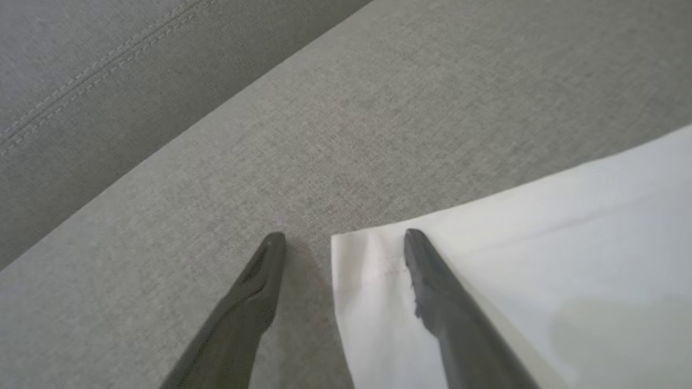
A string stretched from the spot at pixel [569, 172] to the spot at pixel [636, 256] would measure 0.03 m.
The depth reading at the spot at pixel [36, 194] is 0.21 m.
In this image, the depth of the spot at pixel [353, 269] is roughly 0.10 m.
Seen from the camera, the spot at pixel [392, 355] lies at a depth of 0.08 m.
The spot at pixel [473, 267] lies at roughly 0.09 m from the camera.
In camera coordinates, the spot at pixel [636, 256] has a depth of 0.09 m.
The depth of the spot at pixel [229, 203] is 0.11 m.
